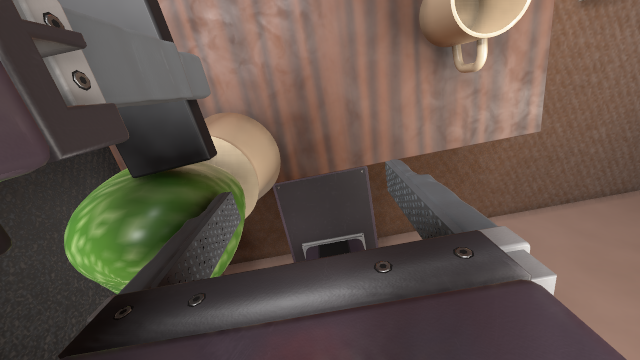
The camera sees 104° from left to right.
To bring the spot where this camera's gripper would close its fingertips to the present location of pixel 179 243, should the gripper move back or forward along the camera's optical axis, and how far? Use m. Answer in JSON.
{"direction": "back", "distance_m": 0.063}

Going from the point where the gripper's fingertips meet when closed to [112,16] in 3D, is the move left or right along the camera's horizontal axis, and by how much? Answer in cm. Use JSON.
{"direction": "left", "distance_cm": 10.5}

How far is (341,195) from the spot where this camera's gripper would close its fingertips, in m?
0.873

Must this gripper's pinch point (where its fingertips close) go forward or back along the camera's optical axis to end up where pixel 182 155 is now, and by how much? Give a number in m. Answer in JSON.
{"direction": "back", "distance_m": 0.022}

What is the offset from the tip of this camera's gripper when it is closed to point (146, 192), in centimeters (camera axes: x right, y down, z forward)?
(-9.9, -0.1, -3.1)

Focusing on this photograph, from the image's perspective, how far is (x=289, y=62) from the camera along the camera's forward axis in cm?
37.6

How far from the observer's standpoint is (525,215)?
4.403ft

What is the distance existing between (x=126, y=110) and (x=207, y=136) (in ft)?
0.153

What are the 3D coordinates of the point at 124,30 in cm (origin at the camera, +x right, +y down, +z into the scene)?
(-6.8, -5.2, 8.9)

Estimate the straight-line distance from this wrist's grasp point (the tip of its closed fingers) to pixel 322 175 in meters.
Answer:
0.835

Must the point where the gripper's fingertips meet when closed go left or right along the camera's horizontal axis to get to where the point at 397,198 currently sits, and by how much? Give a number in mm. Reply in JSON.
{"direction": "right", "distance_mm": 56}

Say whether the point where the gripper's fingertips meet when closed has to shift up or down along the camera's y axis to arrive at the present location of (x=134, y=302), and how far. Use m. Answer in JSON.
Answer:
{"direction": "down", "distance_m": 0.026}

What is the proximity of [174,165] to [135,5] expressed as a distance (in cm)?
8.9

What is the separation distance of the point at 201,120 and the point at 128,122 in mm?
41

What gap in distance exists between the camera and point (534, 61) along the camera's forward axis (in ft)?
1.260

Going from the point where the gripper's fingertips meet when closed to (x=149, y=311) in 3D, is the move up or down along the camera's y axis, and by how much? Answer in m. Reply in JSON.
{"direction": "down", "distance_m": 0.027}

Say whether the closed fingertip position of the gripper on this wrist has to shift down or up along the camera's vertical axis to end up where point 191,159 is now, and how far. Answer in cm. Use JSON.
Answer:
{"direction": "up", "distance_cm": 2.2}

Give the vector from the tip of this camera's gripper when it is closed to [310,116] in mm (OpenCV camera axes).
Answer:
(-8, -109, 218)

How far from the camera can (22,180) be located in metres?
0.360

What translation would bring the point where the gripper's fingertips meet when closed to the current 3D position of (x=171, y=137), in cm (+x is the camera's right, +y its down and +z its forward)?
(-8.6, -3.5, -2.6)
